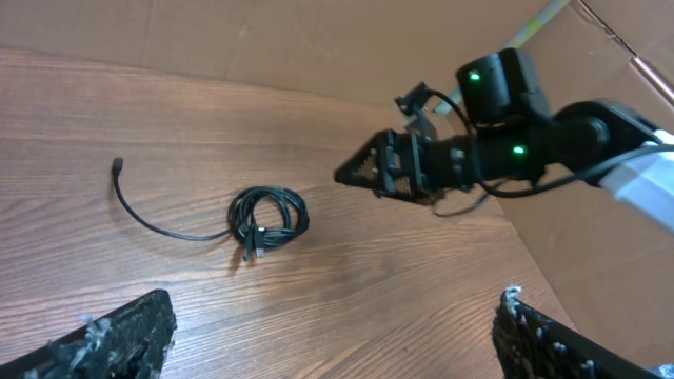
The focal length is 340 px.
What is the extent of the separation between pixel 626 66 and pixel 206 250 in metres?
0.958

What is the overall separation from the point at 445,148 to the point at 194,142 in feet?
1.320

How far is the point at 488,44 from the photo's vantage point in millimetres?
911

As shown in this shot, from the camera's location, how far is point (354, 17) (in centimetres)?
67.1

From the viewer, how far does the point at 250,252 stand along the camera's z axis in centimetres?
49.0

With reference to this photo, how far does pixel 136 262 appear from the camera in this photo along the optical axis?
0.421 metres

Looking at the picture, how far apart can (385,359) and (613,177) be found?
1.319 ft

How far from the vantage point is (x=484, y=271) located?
790 mm

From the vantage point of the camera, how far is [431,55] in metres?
0.858

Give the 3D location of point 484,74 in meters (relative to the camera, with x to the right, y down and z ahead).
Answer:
(0.146, -0.115, 0.338)

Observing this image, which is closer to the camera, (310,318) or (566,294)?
(310,318)

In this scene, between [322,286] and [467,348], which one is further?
[467,348]

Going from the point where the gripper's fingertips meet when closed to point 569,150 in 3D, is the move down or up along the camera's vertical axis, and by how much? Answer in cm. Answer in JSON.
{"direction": "up", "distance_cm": 6.8}

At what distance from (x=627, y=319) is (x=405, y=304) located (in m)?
0.587

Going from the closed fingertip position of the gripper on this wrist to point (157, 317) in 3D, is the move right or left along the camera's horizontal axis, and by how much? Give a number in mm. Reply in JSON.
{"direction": "left", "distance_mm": 46}

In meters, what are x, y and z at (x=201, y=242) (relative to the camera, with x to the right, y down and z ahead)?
(-0.191, 0.074, 0.477)

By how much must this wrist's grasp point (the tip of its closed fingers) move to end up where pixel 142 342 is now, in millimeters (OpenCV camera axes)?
(-46, 3, -14)

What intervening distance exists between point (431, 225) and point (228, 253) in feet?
1.530

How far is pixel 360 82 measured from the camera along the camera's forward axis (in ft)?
2.771

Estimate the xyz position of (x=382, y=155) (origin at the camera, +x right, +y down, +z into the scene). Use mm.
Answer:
(47, -37, 361)

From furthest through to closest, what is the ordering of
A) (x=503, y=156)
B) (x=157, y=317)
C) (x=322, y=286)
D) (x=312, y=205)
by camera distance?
(x=312, y=205)
(x=322, y=286)
(x=503, y=156)
(x=157, y=317)

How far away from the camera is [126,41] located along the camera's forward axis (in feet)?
1.784

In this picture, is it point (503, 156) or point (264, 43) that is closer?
point (503, 156)

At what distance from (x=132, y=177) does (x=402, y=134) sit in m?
0.376

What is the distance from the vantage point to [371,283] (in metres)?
0.596

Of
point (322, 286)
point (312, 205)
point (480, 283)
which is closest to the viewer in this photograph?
point (322, 286)

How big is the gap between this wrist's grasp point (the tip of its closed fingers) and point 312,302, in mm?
445
